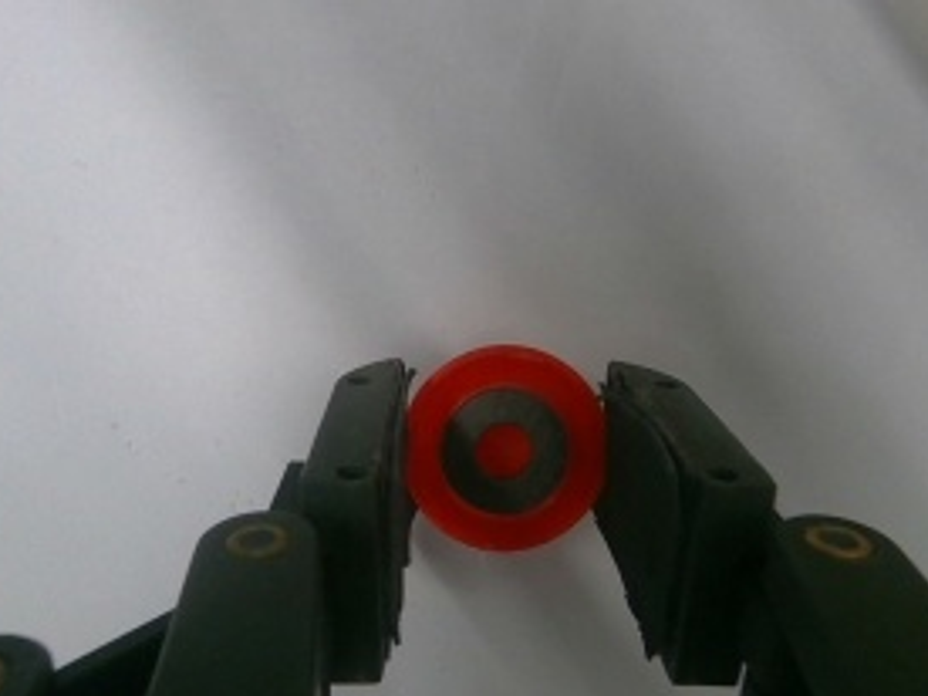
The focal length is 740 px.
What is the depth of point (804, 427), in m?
0.121
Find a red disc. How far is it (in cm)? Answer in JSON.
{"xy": [521, 369], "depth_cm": 9.1}
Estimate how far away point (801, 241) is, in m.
0.124
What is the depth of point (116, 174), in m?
0.124
